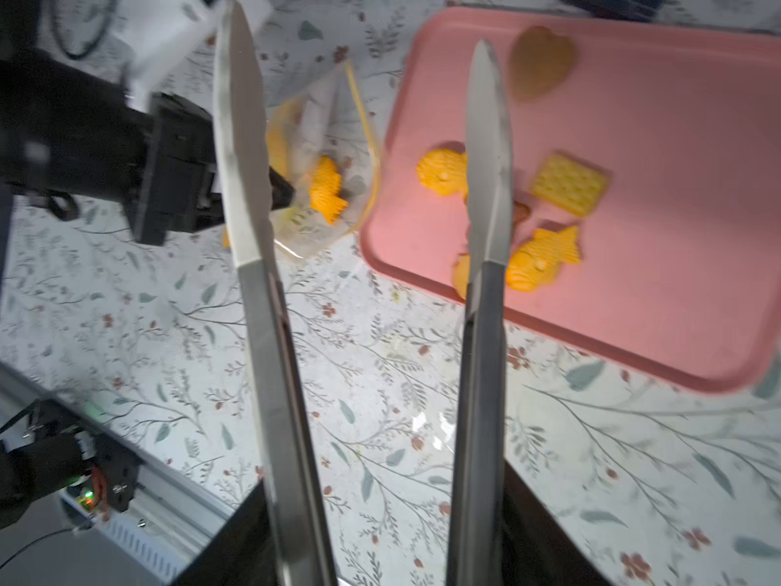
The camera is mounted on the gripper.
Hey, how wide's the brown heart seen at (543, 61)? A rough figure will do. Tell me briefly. About 2 in.
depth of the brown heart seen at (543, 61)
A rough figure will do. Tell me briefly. The camera is 10 in from the brown heart seen at (543, 61).
